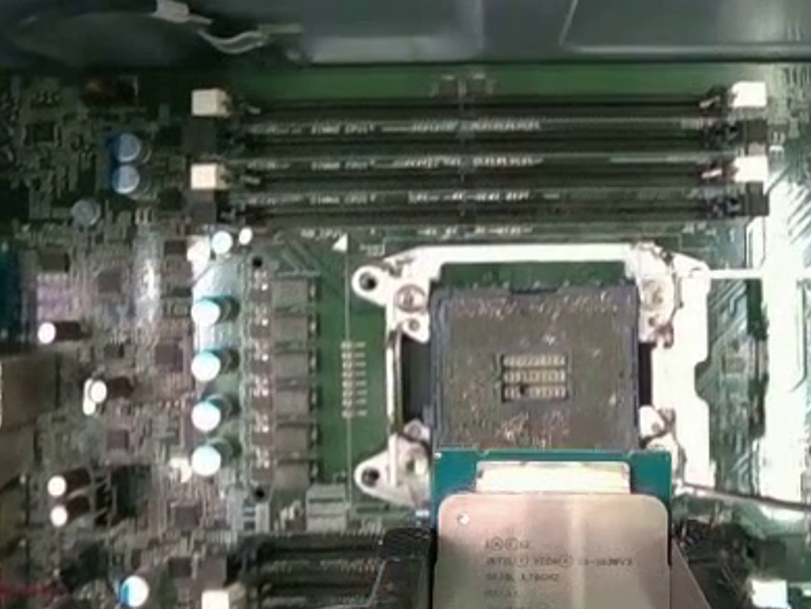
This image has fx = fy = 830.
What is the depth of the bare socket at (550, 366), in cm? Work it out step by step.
Real size: about 5.8 cm
Opposite edges: (433, 366), (637, 366)
Size in the image = 637 - 433 = 204 px
Distance = focal length * real size / size in the image = 830 * 5.8 / 204 = 23.6 cm
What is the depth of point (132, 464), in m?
0.23
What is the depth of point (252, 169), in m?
0.23
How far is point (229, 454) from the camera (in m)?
0.23
